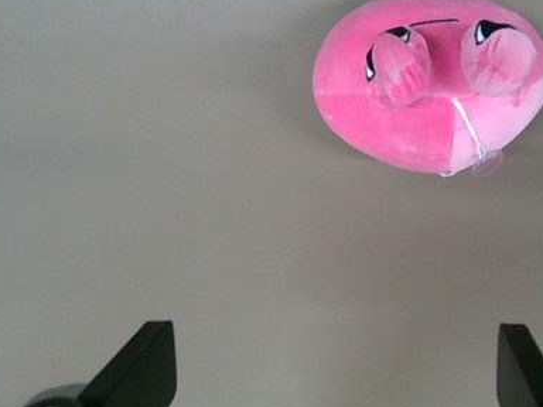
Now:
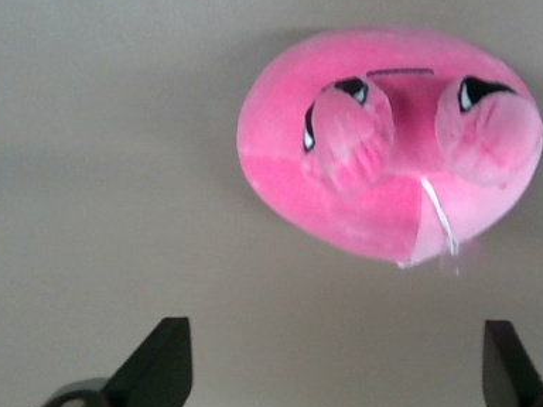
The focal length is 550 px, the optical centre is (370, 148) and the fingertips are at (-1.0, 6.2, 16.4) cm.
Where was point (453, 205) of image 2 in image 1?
[478, 119]
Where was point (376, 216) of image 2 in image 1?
[421, 132]
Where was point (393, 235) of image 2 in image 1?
[435, 146]
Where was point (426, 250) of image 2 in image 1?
[460, 159]
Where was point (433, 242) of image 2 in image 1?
[465, 150]
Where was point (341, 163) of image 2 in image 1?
[394, 82]
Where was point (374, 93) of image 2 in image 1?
[414, 36]
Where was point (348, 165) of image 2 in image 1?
[399, 83]
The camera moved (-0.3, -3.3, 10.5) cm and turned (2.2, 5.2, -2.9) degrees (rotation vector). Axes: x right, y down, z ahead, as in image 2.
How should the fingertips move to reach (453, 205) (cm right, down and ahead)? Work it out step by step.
Match in image 1: (478, 119)
Lens distortion: small
Without the rotation = (478, 119) rotated by (-2.2, -5.2, 2.9) degrees = (428, 145)
Shift in y = 145 − 205 = -60 px
Pixels from centre = 145 − 148 = -3 px
Depth = (focal length × move down − pixels from centre × move ahead) ÷ shift = (550 × (-3.3) − (-3) × 10.5) ÷ (-60) = (-1815 − (-31.5)) ÷ (-60) = -1783.5 ÷ (-60) = 29.7 cm
Right of the camera = (x − centre x) × depth ÷ focal length = (453 − 370) × 29.7 ÷ 550 = 4.5 cm
Down from the camera = (y − centre y) × depth ÷ focal length = (205 − 148) × 29.7 ÷ 550 = 3.1 cm
From the fingertips = (right, down, depth) − fingertips = (4.5, 3.1, 29.7) − (-1.0, 6.2, 16.4) = (5.5, -3.1, 13.3) cm
Between the fingers? no
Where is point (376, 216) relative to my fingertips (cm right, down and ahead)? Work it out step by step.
Match in image 1: (421, 132)
Lens distortion: small
Without the rotation = (421, 132) rotated by (-2.2, -5.2, 2.9) degrees = (371, 154)
Shift in y = 154 − 216 = -62 px
Pixels from centre = 154 − 148 = 6 px
Depth = (focal length × move down − pixels from centre × move ahead) ÷ shift = (550 × (-3.3) − 6 × 10.5) ÷ (-62) = (-1815 − 63) ÷ (-62) = -1878 ÷ (-62) = 30.3 cm
Right of the camera = (x − centre x) × depth ÷ focal length = (376 − 370) × 30.3 ÷ 550 = 0.3 cm
Down from the camera = (y − centre y) × depth ÷ focal length = (216 − 148) × 30.3 ÷ 550 = 3.7 cm
From the fingertips = (right, down, depth) − fingertips = (0.3, 3.7, 30.3) − (-1.0, 6.2, 16.4) = (1.3, -2.5, 13.9) cm
Between the fingers? no
